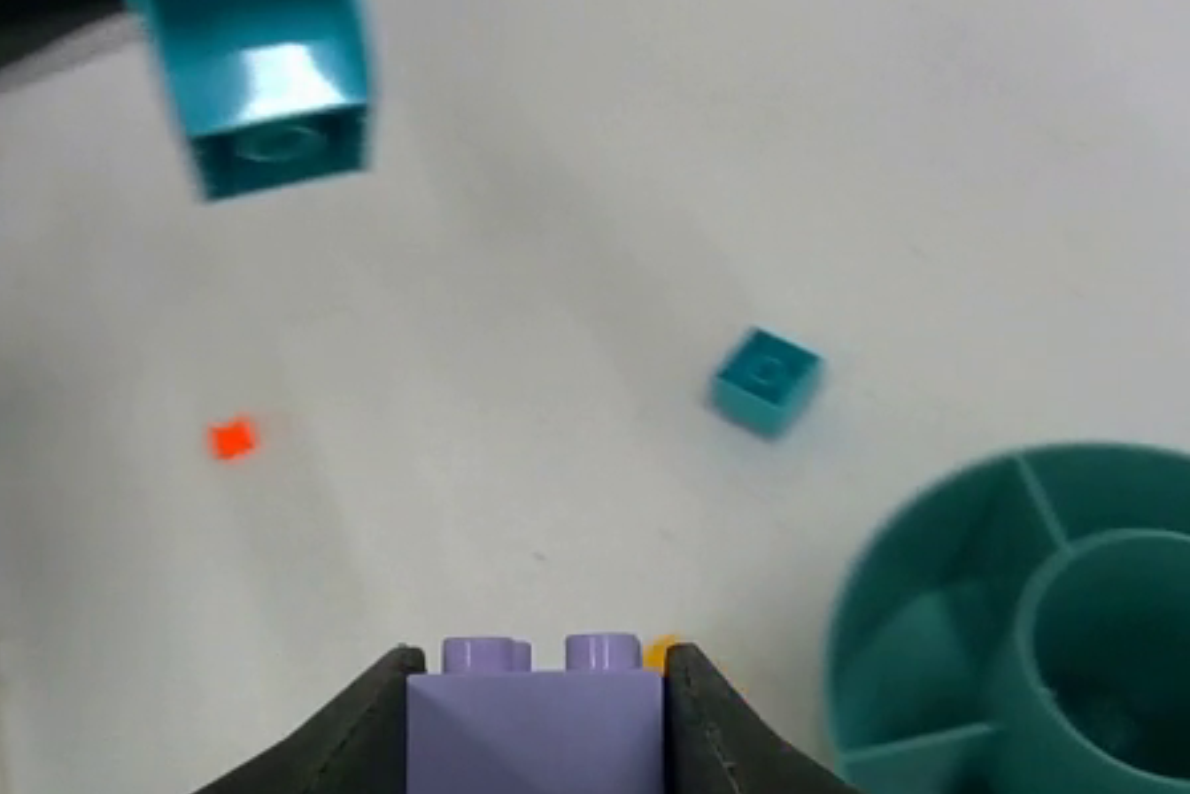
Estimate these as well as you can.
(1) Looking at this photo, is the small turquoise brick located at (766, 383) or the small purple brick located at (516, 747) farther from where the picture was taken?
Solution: small turquoise brick
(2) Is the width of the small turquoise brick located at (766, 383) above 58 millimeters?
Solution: No
